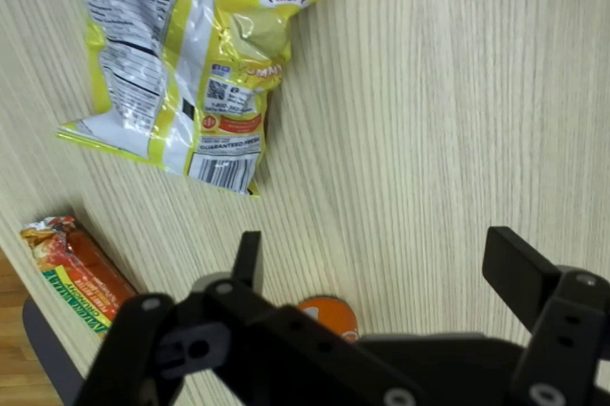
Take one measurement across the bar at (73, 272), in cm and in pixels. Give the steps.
Actual size: about 4.3 cm
Edge pixels: (55, 288), (101, 250)
Size in the image = sqrt((101 - 55)^2 + (288 - 250)^2) = 60 px
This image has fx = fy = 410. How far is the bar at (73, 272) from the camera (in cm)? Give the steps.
Distance = focal length * actual size / size in the image = 410 * 4.3 / 60 = 29.4 cm
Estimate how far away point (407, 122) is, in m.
0.273
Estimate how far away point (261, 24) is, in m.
0.215
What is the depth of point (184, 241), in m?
0.320
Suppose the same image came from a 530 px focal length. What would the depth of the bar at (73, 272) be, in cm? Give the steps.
Distance = focal length * actual size / size in the image = 530 * 4.3 / 60 = 38.0 cm
